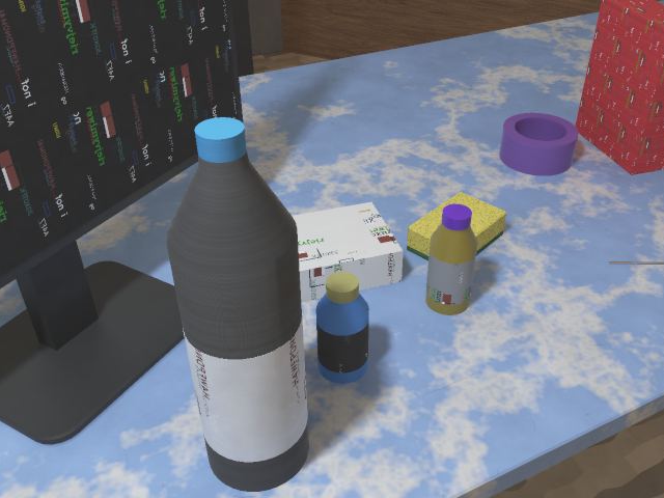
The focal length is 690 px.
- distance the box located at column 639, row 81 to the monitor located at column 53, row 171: 0.75 meters.
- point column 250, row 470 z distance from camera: 0.56 meters.
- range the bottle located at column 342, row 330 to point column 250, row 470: 0.15 meters.
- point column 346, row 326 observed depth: 0.63 meters.
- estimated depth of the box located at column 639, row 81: 0.93 meters.
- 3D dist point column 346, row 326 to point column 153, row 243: 0.34 meters.
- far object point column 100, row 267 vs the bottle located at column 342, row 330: Point column 100, row 267.
